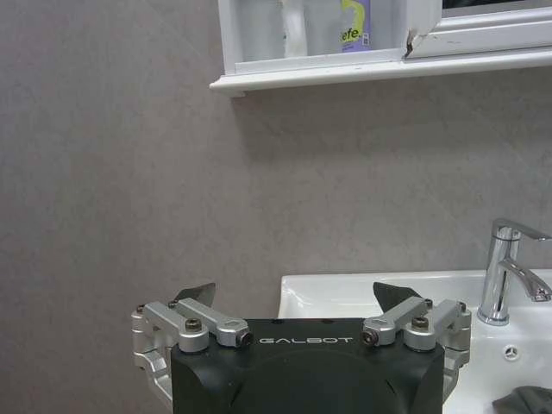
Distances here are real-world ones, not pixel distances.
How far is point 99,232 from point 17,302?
307 mm

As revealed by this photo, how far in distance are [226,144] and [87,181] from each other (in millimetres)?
318

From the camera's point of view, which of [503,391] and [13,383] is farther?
[13,383]

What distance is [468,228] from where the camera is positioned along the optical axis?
662 millimetres

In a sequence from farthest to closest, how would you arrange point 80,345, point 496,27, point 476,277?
point 80,345, point 476,277, point 496,27

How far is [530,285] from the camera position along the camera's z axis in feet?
1.660

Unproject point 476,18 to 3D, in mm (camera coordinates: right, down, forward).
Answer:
(284, -275, 480)

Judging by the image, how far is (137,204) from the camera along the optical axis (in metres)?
0.724

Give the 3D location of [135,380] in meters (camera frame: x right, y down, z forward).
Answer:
(-0.355, 0.426, 0.844)

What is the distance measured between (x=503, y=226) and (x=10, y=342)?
1141mm

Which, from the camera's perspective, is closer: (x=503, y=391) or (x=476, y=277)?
(x=503, y=391)

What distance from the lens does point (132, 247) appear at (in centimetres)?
75.1

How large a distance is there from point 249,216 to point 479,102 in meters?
0.478

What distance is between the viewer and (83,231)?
75.4 cm

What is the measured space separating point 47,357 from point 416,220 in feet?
3.110

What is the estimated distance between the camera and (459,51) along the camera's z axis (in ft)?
1.610

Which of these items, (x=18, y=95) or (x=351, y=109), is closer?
(x=351, y=109)

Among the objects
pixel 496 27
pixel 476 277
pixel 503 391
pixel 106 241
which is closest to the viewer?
pixel 496 27

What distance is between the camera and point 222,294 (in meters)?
0.754

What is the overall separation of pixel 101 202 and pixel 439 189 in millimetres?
698

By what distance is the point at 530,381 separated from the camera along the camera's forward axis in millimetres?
570

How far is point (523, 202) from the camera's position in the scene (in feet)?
2.098

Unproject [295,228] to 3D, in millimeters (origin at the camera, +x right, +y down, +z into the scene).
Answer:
(37, 36, 698)
